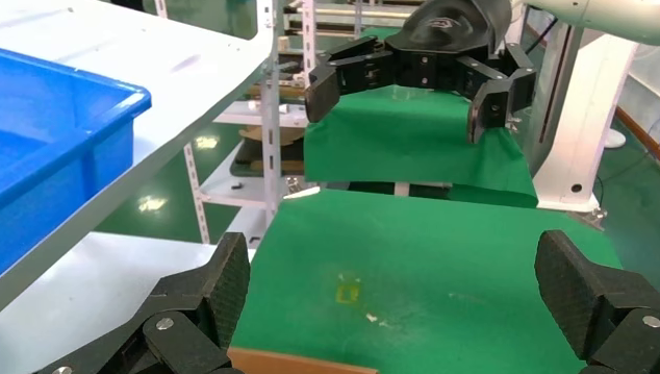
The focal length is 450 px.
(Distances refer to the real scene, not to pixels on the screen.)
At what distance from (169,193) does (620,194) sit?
10.000 feet

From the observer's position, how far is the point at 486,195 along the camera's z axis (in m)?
1.58

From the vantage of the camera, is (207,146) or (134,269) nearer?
(134,269)

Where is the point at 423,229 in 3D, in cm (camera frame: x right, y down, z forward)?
(17.9, 8.2, 85.5)

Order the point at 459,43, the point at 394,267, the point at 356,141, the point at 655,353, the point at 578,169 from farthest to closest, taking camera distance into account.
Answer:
the point at 578,169 > the point at 356,141 > the point at 394,267 > the point at 459,43 > the point at 655,353

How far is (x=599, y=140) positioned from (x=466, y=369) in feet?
6.84

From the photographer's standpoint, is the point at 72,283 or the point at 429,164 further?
the point at 429,164

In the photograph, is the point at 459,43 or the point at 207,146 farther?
the point at 207,146

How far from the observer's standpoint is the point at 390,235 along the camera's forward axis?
83.6 centimetres

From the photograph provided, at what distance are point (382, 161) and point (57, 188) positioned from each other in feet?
4.49

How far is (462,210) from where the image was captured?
917mm

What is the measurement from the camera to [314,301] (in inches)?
26.98

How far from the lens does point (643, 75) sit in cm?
407.3

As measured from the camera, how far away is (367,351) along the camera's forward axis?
59.9 cm

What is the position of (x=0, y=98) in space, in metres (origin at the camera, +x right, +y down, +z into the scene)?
(-0.287, -0.076, 0.418)

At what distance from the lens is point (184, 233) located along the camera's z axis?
2343 millimetres

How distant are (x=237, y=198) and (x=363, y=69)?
1.48m

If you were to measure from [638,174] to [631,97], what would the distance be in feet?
4.03

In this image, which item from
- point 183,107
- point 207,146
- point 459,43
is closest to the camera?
point 459,43

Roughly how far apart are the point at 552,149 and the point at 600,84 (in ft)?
1.25

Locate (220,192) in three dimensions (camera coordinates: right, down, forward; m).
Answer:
(-0.422, 0.023, 1.787)

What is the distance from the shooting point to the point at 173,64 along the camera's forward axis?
2.058 ft

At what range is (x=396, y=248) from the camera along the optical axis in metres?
0.80
